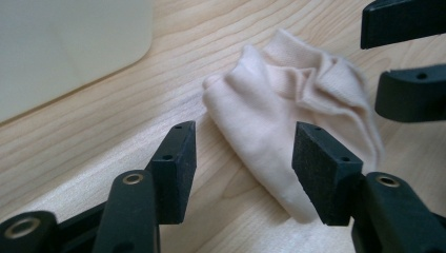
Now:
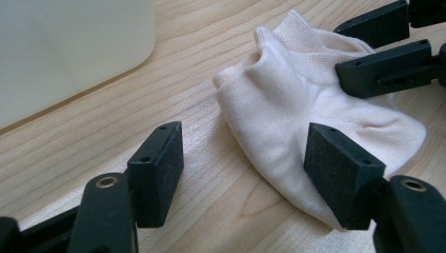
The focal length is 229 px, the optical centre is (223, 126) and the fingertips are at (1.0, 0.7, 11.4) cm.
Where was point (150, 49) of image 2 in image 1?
[147, 46]
